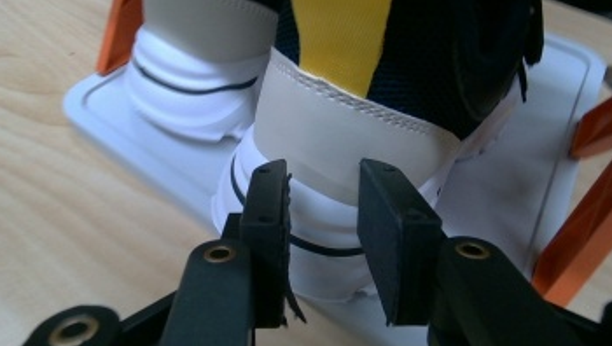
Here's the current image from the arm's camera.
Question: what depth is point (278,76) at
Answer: 122 millimetres

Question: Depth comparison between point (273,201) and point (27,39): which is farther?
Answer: point (27,39)

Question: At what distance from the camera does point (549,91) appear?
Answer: 242 millimetres

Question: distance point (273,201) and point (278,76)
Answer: 56 millimetres

